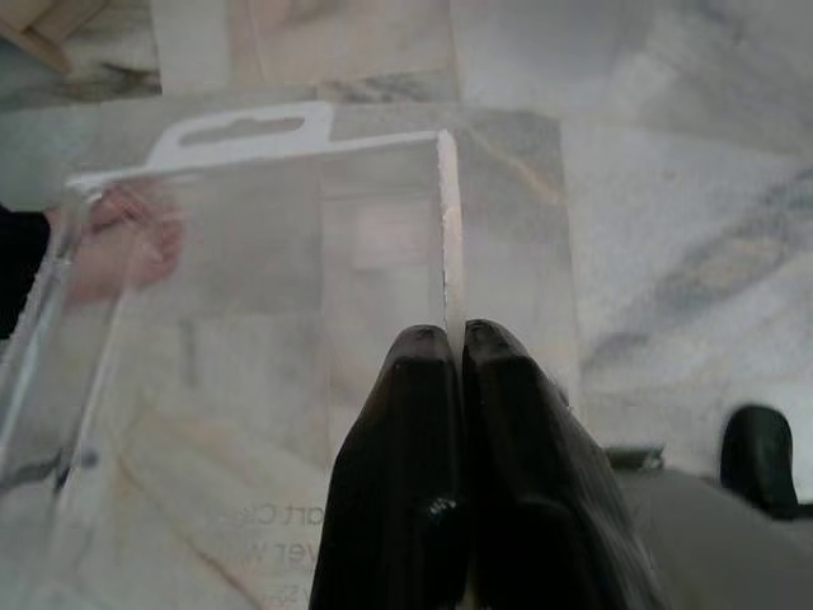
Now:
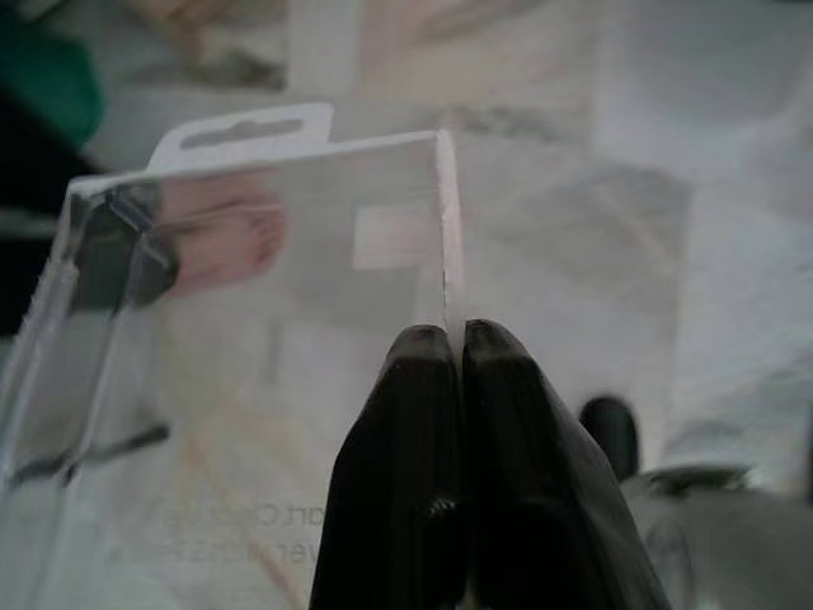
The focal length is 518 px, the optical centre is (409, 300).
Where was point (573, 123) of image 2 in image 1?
[442, 80]
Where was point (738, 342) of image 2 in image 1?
[626, 258]
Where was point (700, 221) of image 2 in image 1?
[573, 152]
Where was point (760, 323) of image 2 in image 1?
[643, 237]
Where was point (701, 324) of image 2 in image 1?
[591, 248]
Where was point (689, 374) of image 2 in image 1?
[587, 296]
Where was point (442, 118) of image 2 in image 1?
[318, 95]
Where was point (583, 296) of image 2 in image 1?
[478, 241]
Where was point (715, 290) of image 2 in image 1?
[598, 213]
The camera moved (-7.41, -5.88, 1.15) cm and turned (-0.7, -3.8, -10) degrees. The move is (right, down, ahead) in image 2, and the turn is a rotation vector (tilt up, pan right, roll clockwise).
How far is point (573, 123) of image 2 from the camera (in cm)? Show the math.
Same point in image 1: (442, 80)
Lens distortion: small
Corrected for the turn = (442, 80) rotated by (0.7, 3.8, 10) degrees = (516, 83)
Shift in x = 516 − 573 = -57 px
Pixels from centre = 516 − 409 = 107 px
Depth = (focal length × move right − pixels from centre × move ahead) ÷ shift = (518 × (-7.41) − 107 × 1.15) ÷ (-57) = (-3838.38 − 123.05) ÷ (-57) = -3961.43 ÷ (-57) = 69.5 cm
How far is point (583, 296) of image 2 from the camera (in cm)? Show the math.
Same point in image 1: (478, 241)
Lens distortion: small
Corrected for the turn = (478, 241) rotated by (0.7, 3.8, 10) degrees = (523, 250)
Shift in x = 523 − 583 = -60 px
Pixels from centre = 523 − 409 = 114 px
Depth = (focal length × move right − pixels from centre × move ahead) ÷ shift = (518 × (-7.41) − 114 × 1.15) ÷ (-60) = (-3838.38 − 131.1) ÷ (-60) = -3969.48 ÷ (-60) = 66.2 cm
